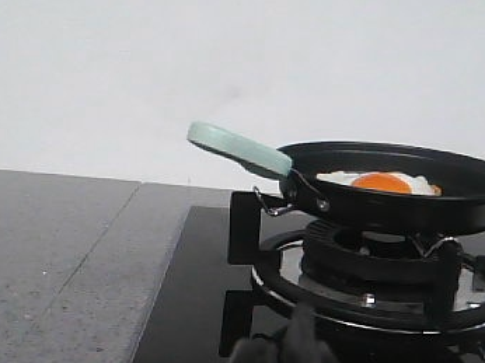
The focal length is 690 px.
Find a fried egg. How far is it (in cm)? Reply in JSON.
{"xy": [397, 180], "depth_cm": 44.4}
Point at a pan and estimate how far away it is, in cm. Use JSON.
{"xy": [475, 203], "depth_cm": 38.4}
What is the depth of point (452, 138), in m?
0.727
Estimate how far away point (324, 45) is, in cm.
69.4
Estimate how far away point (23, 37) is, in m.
0.679
